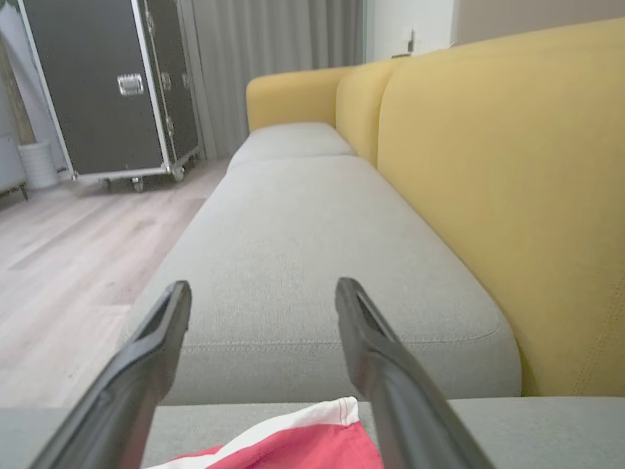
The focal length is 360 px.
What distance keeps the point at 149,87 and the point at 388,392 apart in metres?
2.504

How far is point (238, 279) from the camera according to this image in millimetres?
542

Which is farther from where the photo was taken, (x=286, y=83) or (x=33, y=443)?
(x=286, y=83)

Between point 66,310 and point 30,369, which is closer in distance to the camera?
point 30,369

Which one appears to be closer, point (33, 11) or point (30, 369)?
point (30, 369)

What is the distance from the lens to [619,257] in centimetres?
39.9

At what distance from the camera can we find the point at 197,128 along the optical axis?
10.401ft

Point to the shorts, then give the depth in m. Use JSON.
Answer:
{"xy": [294, 451], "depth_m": 0.261}

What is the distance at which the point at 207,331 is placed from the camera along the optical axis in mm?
458

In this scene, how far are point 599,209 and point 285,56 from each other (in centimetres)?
319.3

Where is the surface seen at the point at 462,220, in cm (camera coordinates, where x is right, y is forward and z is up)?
(27.0, 70.1, 2.3)

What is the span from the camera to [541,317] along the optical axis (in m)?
0.490

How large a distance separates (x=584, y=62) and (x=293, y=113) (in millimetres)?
2193

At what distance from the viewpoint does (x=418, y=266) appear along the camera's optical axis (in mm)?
596

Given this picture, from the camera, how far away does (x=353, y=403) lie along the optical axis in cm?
31.1

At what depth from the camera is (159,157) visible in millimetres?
2321

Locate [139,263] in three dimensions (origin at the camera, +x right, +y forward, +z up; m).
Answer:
(-0.716, 1.400, -0.118)

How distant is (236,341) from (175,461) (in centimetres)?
21.1
